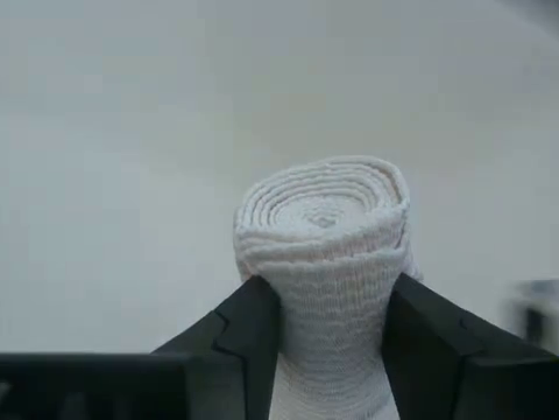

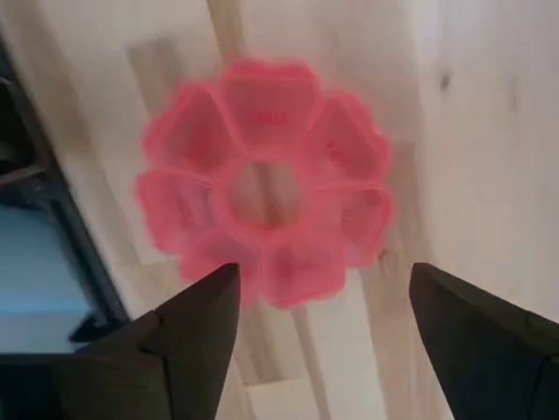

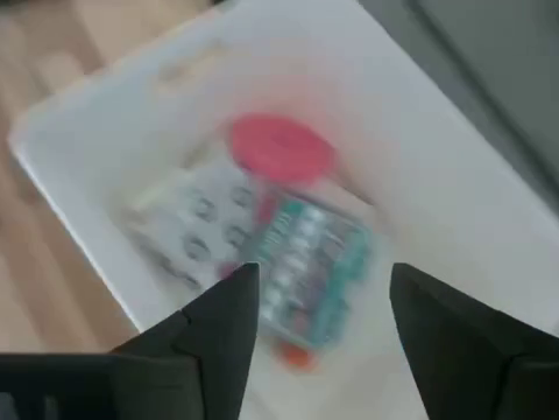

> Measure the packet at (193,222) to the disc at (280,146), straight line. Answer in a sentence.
The vector from the packet at (193,222) to the disc at (280,146) has a length of 0.142 m.
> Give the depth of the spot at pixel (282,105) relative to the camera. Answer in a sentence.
From where the picture was taken, the spot at pixel (282,105) is about 0.481 m away.
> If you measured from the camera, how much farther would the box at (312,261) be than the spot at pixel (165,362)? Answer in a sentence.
The depth of the box at (312,261) exceeds that of the spot at pixel (165,362) by 0.386 m.
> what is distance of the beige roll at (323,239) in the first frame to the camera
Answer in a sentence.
The camera's distance to the beige roll at (323,239) in the first frame comes out to 0.085 m.
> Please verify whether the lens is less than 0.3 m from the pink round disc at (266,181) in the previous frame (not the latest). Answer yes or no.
Yes
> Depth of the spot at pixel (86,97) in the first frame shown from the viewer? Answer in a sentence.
The spot at pixel (86,97) in the first frame shown appears at a camera distance of 0.297 m.
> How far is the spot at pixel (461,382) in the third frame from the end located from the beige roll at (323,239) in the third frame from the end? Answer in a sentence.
The real-world distance between the spot at pixel (461,382) in the third frame from the end and the beige roll at (323,239) in the third frame from the end is approximately 0.039 m.
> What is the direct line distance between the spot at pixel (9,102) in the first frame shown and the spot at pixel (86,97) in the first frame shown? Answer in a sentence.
The 3D distance between the spot at pixel (9,102) in the first frame shown and the spot at pixel (86,97) in the first frame shown comes to 0.054 m.
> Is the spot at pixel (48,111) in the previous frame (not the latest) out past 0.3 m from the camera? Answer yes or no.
No
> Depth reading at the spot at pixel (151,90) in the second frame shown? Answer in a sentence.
The camera is separated from the spot at pixel (151,90) in the second frame shown by 0.186 m.
